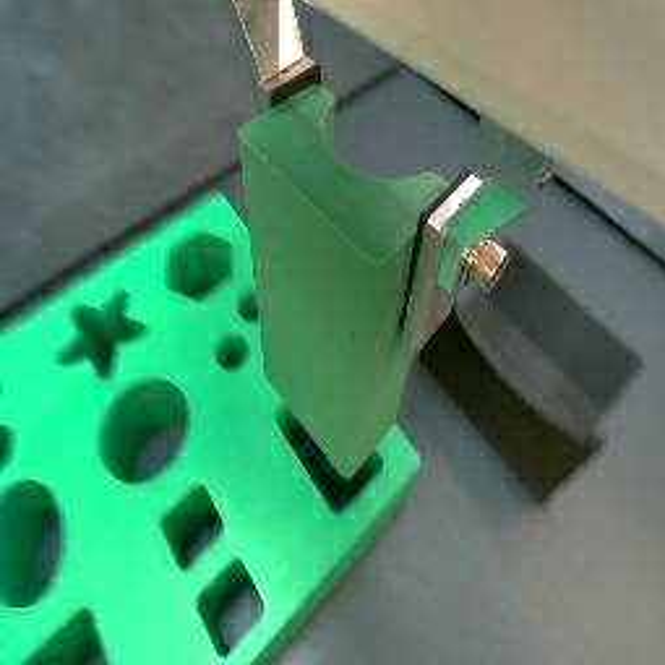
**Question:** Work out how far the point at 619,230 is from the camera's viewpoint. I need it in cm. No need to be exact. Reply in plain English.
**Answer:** In camera coordinates, the point at 619,230 has a depth of 39cm.

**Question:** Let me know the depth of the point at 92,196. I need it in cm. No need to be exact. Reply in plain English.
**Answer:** The camera sees the point at 92,196 at a depth of 36cm.

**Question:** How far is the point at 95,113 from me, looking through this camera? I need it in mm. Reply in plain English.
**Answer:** The point at 95,113 lies at roughly 350mm from the camera.

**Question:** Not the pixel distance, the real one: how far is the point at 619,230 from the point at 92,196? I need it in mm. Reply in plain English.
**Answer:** A straight line from the point at 619,230 to the point at 92,196 would be 493mm long.

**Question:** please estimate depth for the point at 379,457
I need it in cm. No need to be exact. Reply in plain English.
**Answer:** In camera coordinates, the point at 379,457 has a depth of 24cm.

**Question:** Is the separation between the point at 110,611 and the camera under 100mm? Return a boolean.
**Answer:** false

